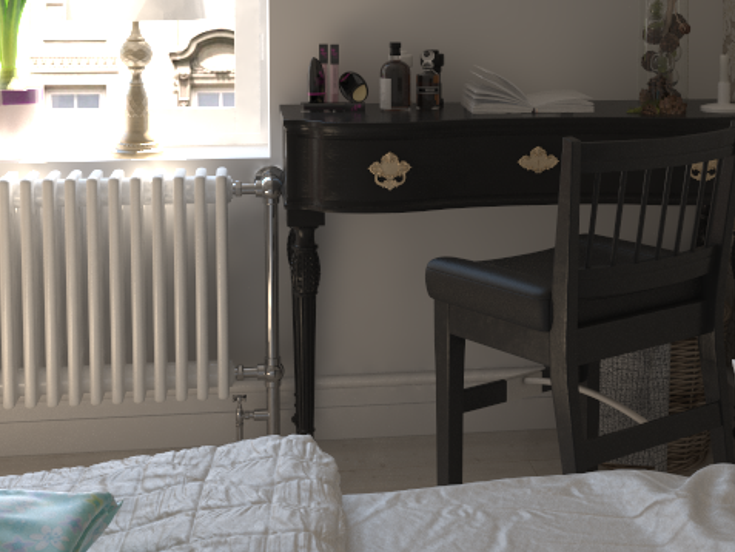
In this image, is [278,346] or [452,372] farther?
[278,346]

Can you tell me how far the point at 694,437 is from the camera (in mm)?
3150

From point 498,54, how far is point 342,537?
1.95 meters

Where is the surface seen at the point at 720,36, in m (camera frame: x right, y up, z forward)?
(0.88, 0.59, 3.30)

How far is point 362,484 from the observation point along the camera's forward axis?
123 inches

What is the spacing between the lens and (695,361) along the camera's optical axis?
308 cm

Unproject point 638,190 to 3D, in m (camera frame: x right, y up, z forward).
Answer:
(0.59, 0.19, 2.96)

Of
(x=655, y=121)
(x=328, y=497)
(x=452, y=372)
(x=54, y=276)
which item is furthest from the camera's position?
(x=54, y=276)

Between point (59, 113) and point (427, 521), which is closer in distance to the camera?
point (427, 521)

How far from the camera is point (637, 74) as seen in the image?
3092 millimetres

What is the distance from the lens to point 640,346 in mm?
2503

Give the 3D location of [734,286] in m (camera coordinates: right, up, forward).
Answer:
(0.90, -0.03, 3.33)

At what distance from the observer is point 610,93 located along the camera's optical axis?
3.31 m

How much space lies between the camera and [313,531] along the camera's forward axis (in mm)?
1484

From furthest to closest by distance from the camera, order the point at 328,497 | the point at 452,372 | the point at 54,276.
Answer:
the point at 54,276, the point at 452,372, the point at 328,497

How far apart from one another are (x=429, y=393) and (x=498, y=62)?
2.74 ft

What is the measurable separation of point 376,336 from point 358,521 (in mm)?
1708

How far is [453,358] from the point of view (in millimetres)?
2652

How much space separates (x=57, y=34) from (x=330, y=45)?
74 centimetres

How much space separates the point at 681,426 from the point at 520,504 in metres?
0.91

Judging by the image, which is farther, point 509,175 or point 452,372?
point 509,175

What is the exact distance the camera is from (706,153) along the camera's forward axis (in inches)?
95.5

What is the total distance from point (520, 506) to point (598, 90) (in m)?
1.79
